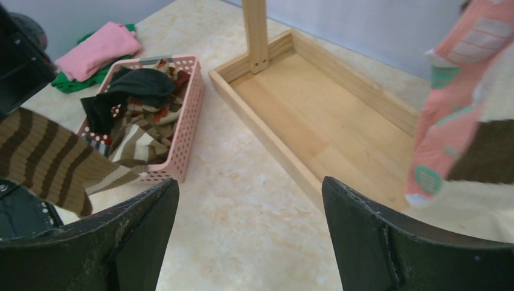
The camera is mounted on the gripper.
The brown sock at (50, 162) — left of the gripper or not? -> yes
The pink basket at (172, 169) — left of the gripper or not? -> yes
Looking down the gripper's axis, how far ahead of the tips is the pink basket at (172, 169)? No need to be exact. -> 18 cm
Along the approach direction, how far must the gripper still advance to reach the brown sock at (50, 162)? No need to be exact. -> 7 cm
